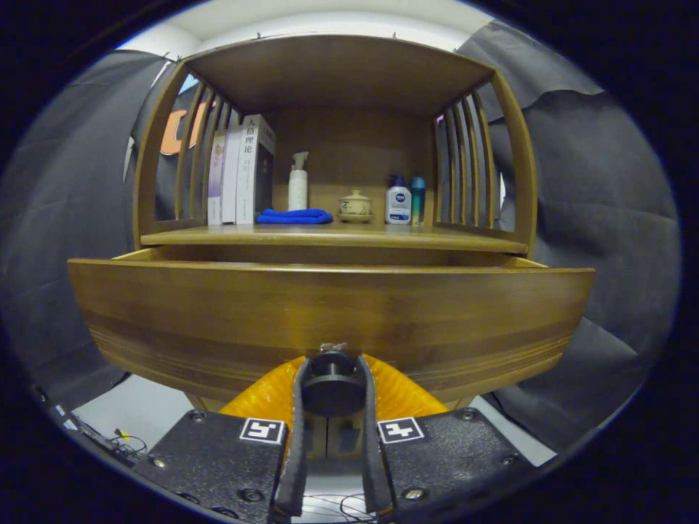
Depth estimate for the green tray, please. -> Not found
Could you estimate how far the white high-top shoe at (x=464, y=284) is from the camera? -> Not in this picture
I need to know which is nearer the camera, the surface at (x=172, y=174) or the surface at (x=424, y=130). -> The surface at (x=424, y=130)
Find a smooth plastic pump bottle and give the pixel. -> (x=298, y=183)
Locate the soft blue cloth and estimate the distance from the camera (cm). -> (x=294, y=216), 42.9 cm
